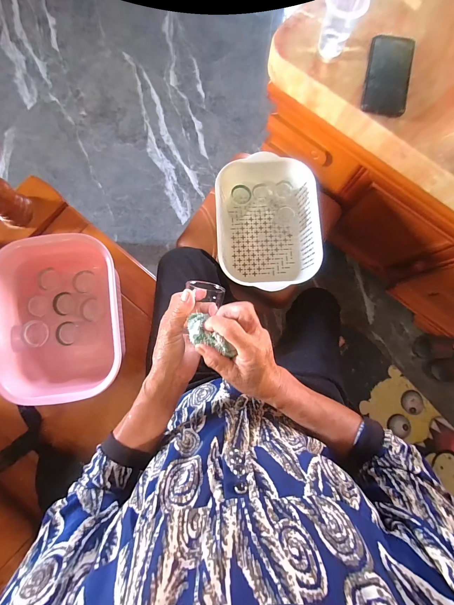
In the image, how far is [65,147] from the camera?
1.073 meters

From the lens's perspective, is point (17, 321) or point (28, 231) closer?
point (17, 321)

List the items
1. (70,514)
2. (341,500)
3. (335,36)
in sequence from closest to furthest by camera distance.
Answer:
1. (341,500)
2. (70,514)
3. (335,36)

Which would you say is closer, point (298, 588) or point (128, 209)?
point (298, 588)

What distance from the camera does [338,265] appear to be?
1025mm

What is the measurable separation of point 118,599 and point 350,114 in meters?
0.693

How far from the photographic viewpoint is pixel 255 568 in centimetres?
17.8

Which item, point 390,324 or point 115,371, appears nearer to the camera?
point 115,371

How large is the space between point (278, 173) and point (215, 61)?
996 mm

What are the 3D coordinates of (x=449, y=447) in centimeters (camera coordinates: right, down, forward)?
(71.1, 46.3, 85.2)

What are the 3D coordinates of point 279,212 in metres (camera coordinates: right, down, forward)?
(0.121, -0.209, 0.620)

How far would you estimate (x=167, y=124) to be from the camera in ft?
3.588

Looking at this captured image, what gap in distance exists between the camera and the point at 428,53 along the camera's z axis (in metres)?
0.493

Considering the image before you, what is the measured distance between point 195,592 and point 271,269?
22.50 inches

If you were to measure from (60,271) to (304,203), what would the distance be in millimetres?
553

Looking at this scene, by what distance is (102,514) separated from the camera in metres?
0.282

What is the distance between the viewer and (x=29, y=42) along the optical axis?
3.699 ft

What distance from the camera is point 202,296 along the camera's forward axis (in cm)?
38.5

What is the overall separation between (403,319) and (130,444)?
38.57 inches

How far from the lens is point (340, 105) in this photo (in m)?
0.492

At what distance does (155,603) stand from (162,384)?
184mm

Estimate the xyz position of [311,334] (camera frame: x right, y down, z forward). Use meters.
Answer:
(0.172, 0.067, 0.548)

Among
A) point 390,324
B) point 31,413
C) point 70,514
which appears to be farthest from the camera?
point 390,324
